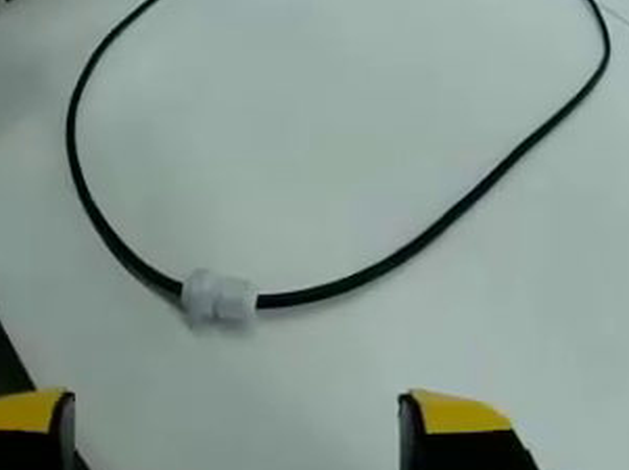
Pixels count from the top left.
From the camera's viewpoint, the closer of point (x=527, y=383) and point (x=594, y=230) is point (x=527, y=383).
With the gland at (x=216, y=303) set to zero depth, point (x=433, y=36) sits at 4.5 inches.
Between point (x=594, y=230) and the gland at (x=216, y=303), the distance is 8.3 inches.
